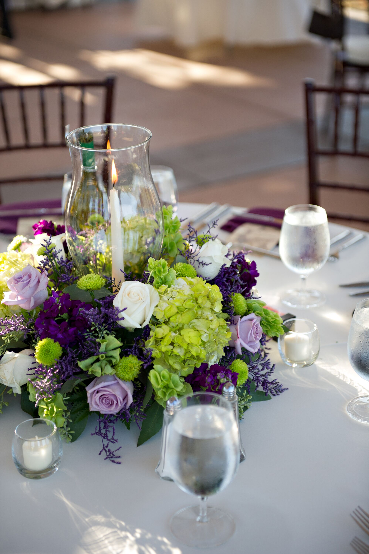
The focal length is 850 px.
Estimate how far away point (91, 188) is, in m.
1.174
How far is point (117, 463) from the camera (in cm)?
109.1
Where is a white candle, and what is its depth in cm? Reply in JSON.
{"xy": [116, 231], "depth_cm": 115.8}
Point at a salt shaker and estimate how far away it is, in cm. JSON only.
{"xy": [234, 402], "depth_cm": 100.2}
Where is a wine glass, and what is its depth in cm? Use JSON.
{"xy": [203, 465], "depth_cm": 92.8}
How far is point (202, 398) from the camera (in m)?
0.973
